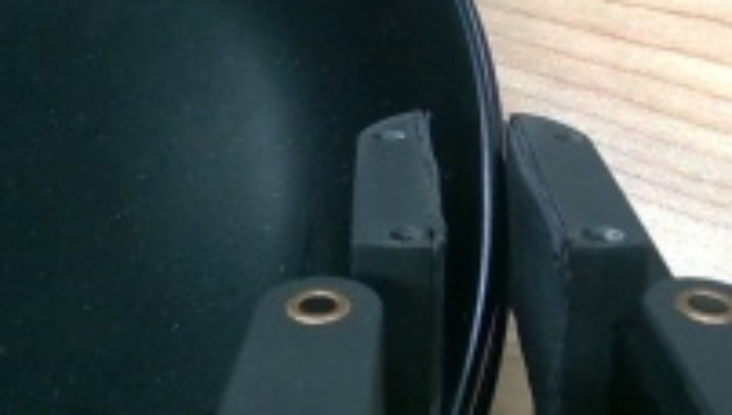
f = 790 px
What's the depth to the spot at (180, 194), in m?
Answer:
I'd say 0.162 metres.
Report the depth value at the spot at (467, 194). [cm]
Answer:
The spot at (467, 194) sits about 10.0 centimetres away.
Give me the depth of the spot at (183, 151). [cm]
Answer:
Estimated at 16.5 centimetres.
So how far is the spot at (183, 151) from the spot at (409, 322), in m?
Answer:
Somewhere around 0.100 metres.
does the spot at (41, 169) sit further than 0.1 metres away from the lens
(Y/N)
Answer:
Y
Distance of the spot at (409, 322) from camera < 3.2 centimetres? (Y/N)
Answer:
N
